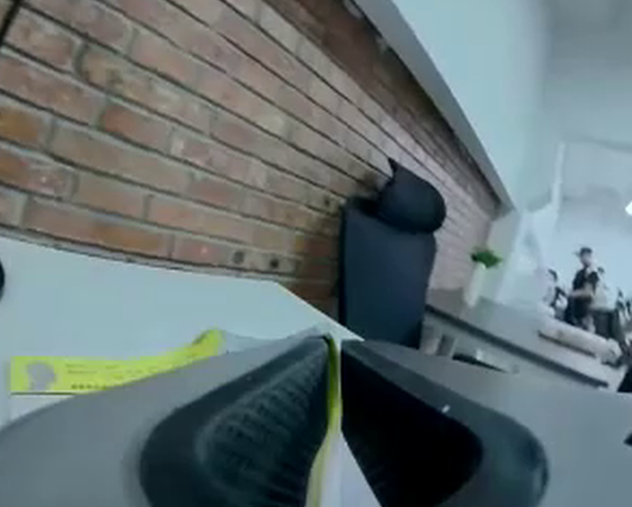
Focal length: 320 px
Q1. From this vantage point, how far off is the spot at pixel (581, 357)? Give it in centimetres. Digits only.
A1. 105.1

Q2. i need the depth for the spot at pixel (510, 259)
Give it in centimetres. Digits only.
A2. 228.0

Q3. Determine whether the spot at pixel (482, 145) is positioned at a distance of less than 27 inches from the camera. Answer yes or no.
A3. No

